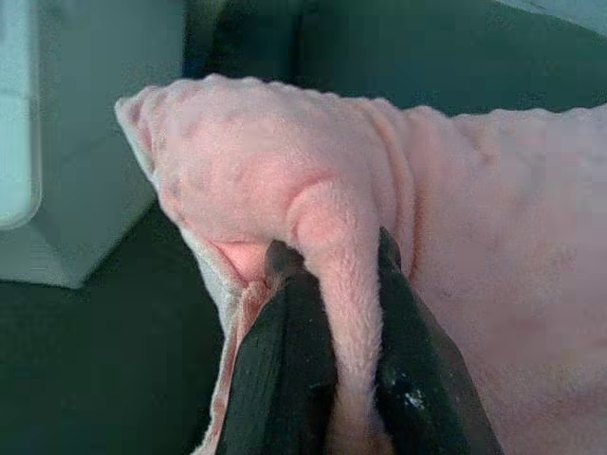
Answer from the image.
Q1. Measure the straight-line distance from the surface at (199, 229) to the surface at (493, 280). (in cm)
A1. About 8.7 centimetres apart.

Q2. Measure the straight-line distance from the surface at (329, 251) to the surface at (170, 147). (in cm)
A2. About 7.7 centimetres apart.

Q3. Measure the straight-line distance from the surface at (319, 237) to the surface at (262, 128). (in cm)
A3. About 4.0 centimetres apart.

